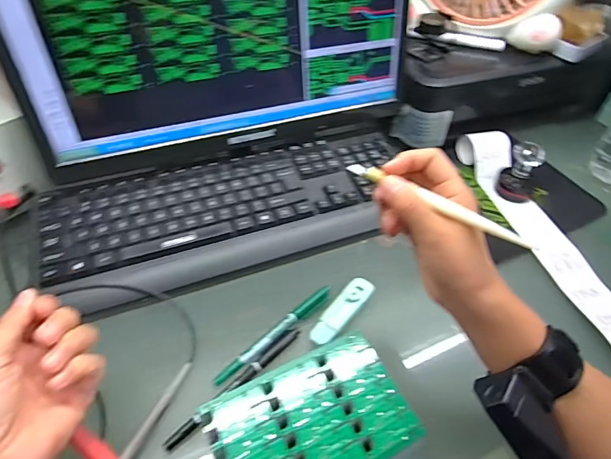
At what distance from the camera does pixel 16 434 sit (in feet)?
0.929

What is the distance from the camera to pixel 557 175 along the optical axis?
56.9 centimetres

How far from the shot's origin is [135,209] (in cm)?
48.7

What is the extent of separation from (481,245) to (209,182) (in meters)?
0.327

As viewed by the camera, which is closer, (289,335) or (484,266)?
(484,266)

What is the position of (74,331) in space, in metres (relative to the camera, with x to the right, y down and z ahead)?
(-0.160, 0.070, 0.321)

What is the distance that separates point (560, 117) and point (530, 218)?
0.271 m

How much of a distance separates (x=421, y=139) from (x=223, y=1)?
326 mm

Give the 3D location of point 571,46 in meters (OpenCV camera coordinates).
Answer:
(0.386, -0.264, 0.577)

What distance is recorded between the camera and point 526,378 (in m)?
0.301

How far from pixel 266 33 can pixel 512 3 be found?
37.5 cm

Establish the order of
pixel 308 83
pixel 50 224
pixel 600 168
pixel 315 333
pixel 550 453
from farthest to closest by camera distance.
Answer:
pixel 600 168 → pixel 308 83 → pixel 50 224 → pixel 315 333 → pixel 550 453

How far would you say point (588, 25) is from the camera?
61.5cm

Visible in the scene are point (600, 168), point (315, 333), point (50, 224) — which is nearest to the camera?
point (315, 333)

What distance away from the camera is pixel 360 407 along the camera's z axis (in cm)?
31.3

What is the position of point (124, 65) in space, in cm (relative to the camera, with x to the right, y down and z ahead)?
(-18.1, -16.6, 43.5)

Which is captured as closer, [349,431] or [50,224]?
[349,431]

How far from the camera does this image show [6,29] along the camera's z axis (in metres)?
0.384

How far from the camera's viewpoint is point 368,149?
569 mm

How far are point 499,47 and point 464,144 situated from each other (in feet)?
0.504

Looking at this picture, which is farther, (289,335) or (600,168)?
(600,168)

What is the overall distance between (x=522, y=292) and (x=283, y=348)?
0.290 meters

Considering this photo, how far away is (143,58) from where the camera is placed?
43.6cm
